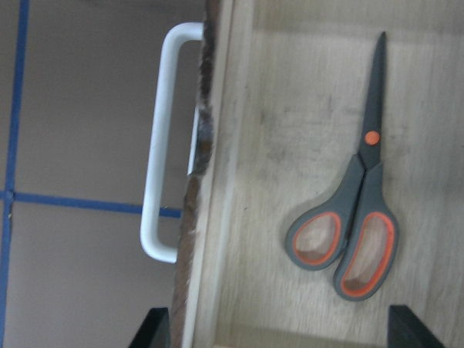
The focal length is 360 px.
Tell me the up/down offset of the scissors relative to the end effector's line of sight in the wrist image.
Up 1.8 cm.
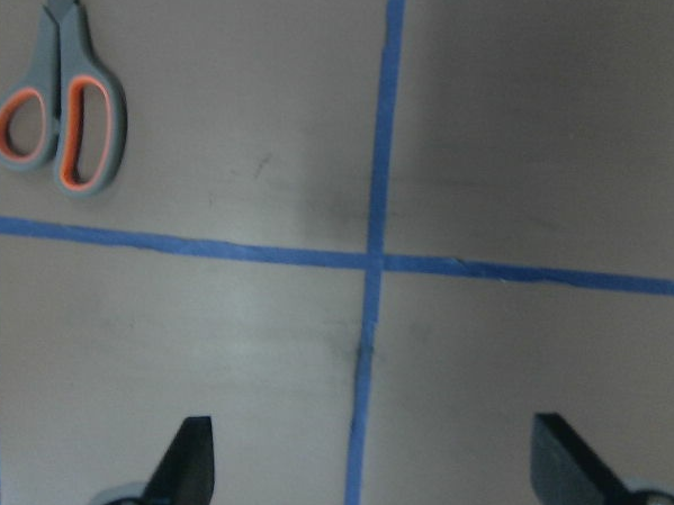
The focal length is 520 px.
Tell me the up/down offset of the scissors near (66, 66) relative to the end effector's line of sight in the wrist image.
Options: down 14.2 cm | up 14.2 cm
up 14.2 cm
